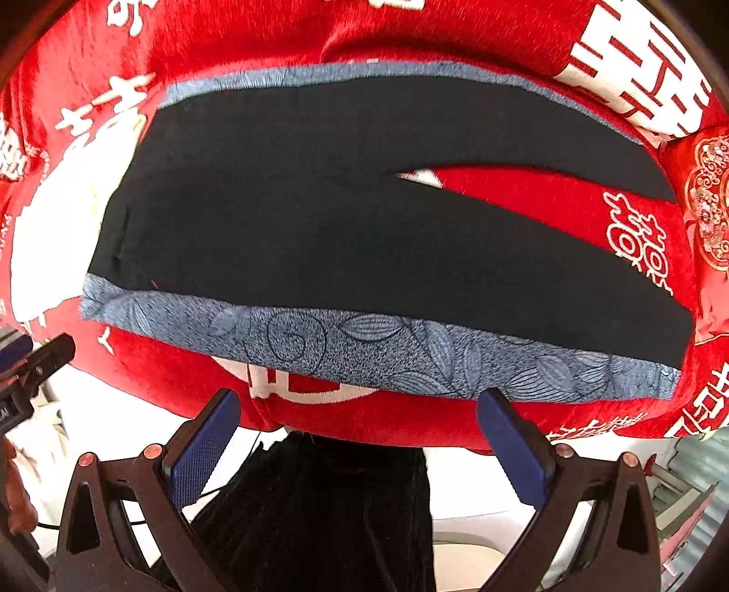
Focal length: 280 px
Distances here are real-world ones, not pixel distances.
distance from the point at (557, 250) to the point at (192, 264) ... 34.8 centimeters
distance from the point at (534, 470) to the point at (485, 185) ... 25.5 centimeters
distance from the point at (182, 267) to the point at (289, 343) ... 12.8 centimeters
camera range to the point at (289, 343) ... 22.9 centimeters
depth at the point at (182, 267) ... 22.6 centimeters
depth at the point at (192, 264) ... 22.6 centimeters
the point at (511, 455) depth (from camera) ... 7.8 centimeters
